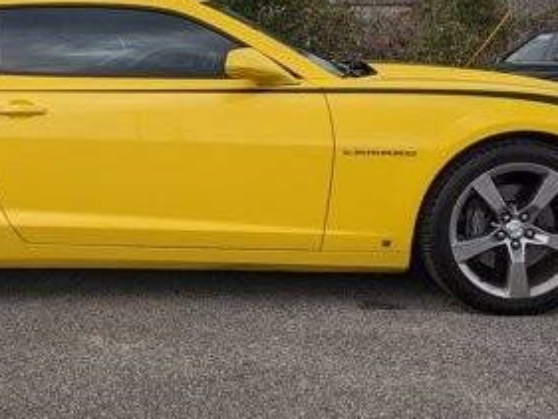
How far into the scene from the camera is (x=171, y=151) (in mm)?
4227

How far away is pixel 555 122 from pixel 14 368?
235 cm

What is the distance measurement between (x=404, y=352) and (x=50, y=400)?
4.31 feet

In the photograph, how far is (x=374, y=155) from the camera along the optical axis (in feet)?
14.3

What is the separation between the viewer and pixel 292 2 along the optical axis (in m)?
15.9

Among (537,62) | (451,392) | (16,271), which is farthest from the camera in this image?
(537,62)

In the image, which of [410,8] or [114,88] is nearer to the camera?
[114,88]

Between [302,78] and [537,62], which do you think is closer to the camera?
[302,78]

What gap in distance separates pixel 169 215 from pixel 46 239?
0.50 meters

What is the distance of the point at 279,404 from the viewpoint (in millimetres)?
3399

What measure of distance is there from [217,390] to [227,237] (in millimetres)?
939

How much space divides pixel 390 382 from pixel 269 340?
569mm

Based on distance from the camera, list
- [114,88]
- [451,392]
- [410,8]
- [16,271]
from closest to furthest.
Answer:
[451,392] < [114,88] < [16,271] < [410,8]

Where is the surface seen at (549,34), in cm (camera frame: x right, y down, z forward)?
(296, -193, 1238)

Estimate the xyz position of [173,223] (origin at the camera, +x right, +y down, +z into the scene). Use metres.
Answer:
(-0.42, 0.06, 4.29)

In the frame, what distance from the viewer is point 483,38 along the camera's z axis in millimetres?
15765

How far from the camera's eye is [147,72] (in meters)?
4.33

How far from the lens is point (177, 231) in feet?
14.1

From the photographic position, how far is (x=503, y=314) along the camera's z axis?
4514 millimetres

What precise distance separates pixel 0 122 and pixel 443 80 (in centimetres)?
185

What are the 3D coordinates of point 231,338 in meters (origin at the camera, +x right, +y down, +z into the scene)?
(-0.18, 0.48, 4.05)

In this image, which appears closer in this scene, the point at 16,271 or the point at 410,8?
the point at 16,271

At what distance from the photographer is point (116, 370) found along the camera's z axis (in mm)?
3653
